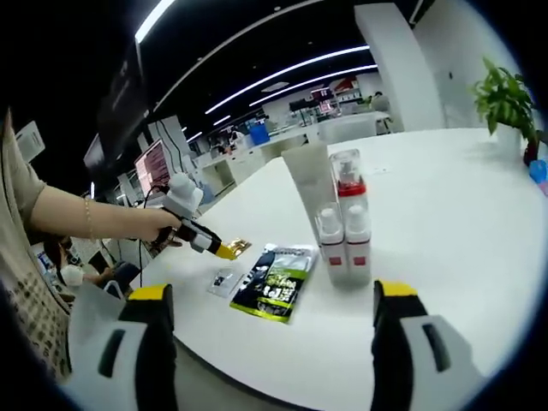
### How far off is the spot at (297, 217) from whoever took this picture? Measure in m.
0.441 m

### What's the camera's distance to the spot at (306, 275)? Measure in m.
0.265 m

### Distance of the spot at (262, 248) from the lens? Measure in m.
0.381 m

### Please tell me the depth of the spot at (346, 292) as seen from the camera. Measure in m.
0.212 m

### How far back from the lens is the spot at (190, 213)? Measure in m.
0.313 m

